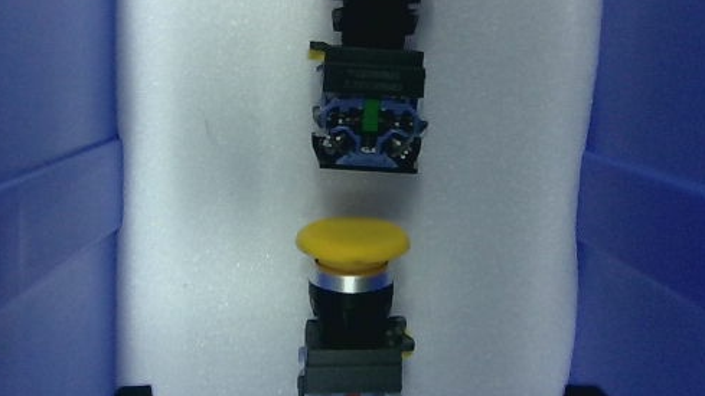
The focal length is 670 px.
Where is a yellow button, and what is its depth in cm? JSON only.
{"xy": [348, 244], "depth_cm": 22.0}
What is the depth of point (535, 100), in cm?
24.0
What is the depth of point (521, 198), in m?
0.245
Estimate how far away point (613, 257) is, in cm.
22.1
